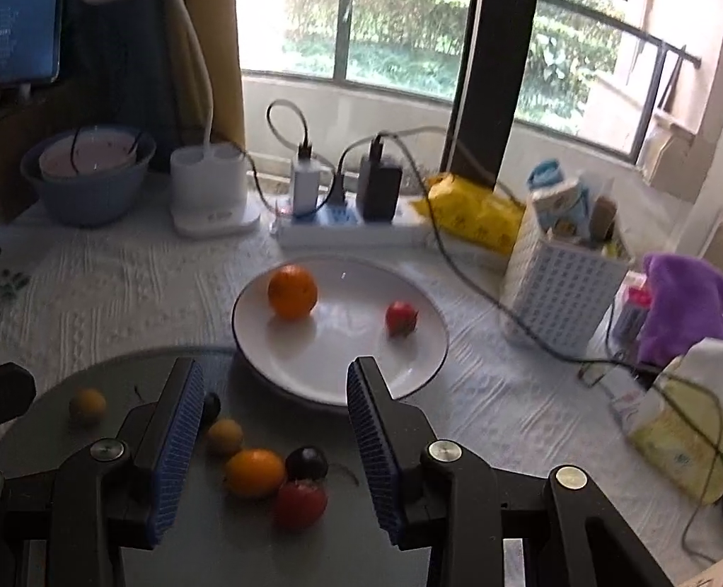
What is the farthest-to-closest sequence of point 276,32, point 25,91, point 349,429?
1. point 276,32
2. point 25,91
3. point 349,429

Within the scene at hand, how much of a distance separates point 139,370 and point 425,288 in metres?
0.287

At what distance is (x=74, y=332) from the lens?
32.2 centimetres

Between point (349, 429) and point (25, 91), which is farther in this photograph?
point (25, 91)

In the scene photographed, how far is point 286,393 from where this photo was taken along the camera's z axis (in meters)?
0.293

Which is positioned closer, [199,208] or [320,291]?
[320,291]

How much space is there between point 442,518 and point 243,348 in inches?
10.31

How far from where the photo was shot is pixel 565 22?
154.8cm

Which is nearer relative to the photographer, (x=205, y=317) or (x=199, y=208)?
(x=205, y=317)

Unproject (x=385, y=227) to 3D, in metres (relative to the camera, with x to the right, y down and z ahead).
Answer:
(0.028, -0.074, 0.489)

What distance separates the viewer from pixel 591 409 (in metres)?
0.352

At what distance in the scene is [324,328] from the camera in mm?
378

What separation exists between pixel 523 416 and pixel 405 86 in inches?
68.02

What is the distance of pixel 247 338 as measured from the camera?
33.3cm

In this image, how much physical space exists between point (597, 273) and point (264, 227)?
36.2 centimetres

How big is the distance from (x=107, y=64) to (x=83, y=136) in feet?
0.454

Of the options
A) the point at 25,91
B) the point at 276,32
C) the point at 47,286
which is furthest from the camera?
the point at 276,32

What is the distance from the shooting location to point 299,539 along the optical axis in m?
0.240

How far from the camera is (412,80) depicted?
5.702 feet

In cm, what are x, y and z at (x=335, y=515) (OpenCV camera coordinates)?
(-1.1, 14.4, 25.7)

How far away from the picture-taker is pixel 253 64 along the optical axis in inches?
67.27

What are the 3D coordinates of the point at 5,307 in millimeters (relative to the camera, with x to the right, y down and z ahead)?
(-336, 22, 315)

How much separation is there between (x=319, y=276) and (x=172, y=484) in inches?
13.47
